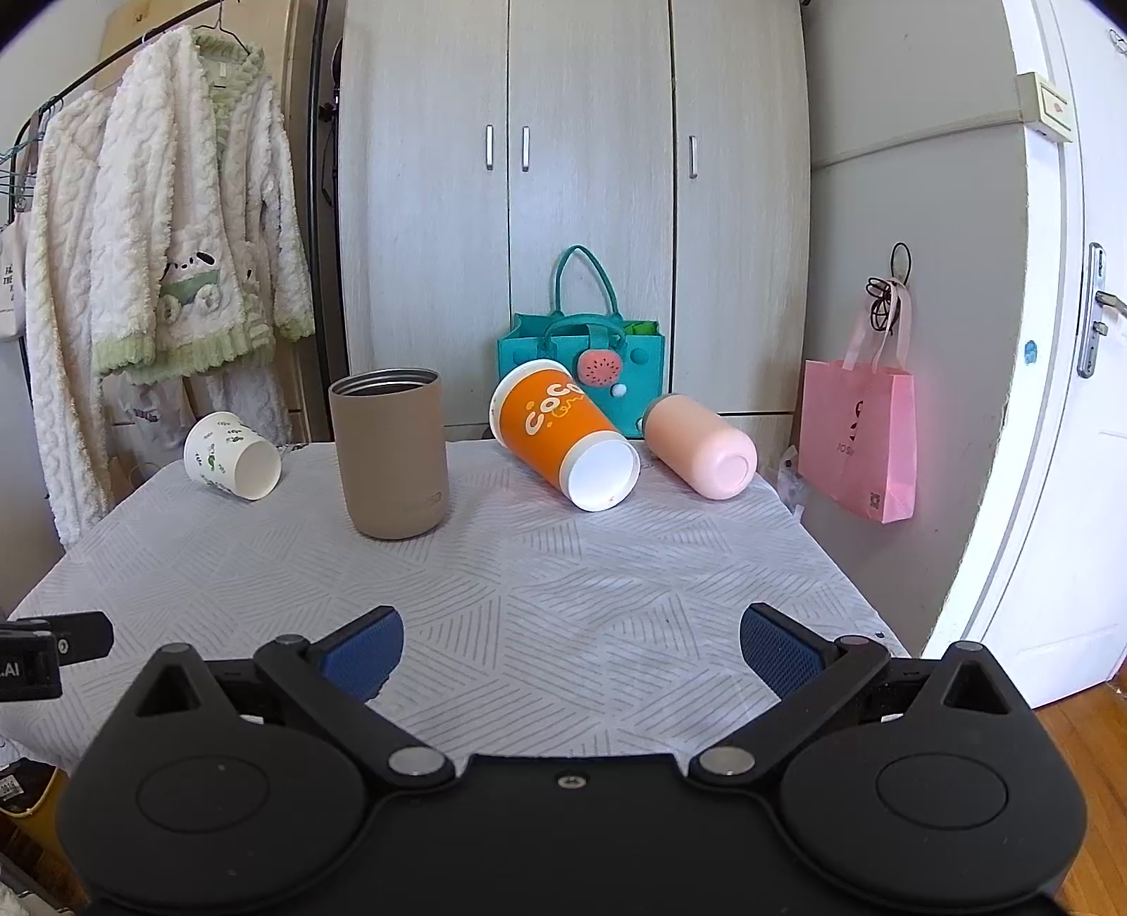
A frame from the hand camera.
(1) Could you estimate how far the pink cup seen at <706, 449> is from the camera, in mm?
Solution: 382 millimetres
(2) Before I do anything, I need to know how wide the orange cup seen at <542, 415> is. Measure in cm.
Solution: 6.8 centimetres
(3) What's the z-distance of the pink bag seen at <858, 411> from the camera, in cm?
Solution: 86.5 centimetres
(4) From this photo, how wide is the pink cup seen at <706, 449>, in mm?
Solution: 55 millimetres
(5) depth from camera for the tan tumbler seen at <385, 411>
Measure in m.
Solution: 0.297 metres
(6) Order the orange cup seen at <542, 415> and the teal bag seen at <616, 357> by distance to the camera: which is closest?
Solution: The orange cup
